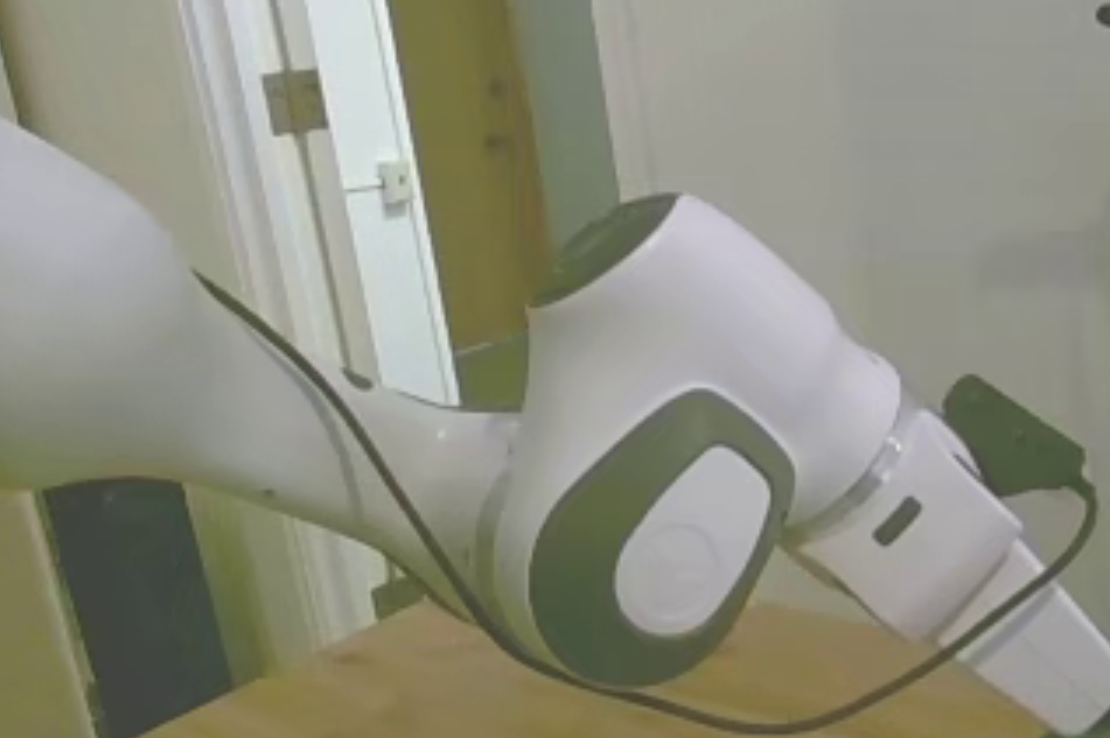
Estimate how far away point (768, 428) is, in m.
0.508
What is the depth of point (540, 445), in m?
0.489
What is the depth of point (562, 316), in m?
0.490
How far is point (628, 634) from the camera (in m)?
0.473
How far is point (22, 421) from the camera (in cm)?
38.2
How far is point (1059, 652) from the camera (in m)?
0.517
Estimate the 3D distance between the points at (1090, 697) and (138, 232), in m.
0.372
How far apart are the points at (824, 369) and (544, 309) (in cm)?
10.7
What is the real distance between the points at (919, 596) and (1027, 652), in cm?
4.8
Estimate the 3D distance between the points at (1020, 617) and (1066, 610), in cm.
1.8
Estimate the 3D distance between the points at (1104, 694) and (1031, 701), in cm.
3.1
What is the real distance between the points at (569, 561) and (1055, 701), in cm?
19.6
